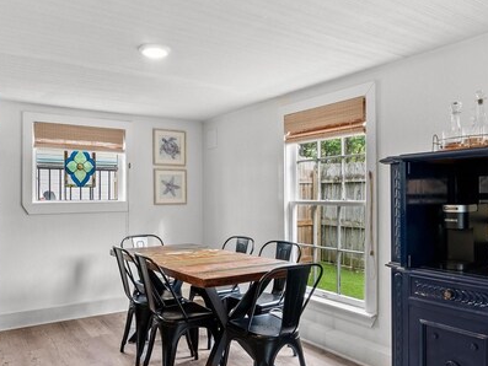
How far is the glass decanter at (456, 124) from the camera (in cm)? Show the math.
Endpoints: (452, 102), (453, 149)
Actual span ≈ 27.0 cm
Apparent span = √((453 - 452)² + (149 - 102)²) = 47 px
Focal length ≈ 420 px
Depth = focal length × actual span / apparent span = 420 × 27.0 / 47 = 241.3 cm
